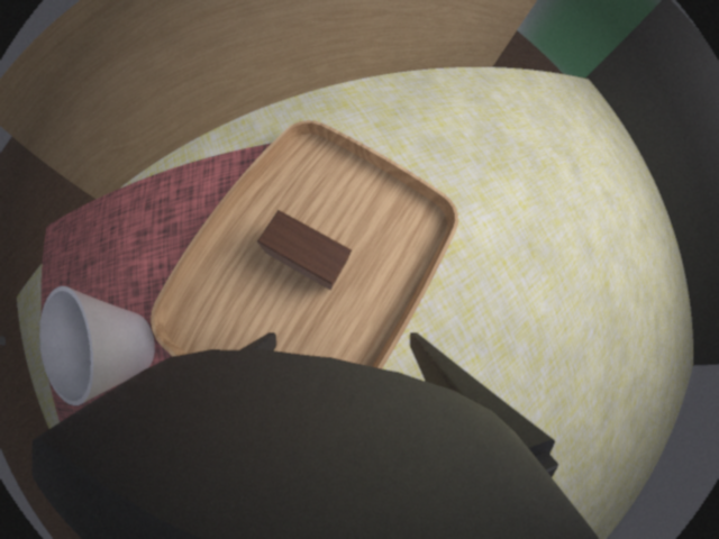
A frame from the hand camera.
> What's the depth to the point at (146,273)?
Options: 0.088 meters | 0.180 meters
0.180 meters
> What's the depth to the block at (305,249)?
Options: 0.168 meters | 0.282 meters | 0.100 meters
0.168 meters
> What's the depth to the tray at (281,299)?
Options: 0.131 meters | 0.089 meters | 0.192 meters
0.192 meters
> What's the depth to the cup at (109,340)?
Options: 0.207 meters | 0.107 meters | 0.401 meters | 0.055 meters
0.107 meters
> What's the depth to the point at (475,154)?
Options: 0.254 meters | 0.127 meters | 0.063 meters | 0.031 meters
0.254 meters
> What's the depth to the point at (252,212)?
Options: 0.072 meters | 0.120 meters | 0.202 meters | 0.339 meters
0.202 meters
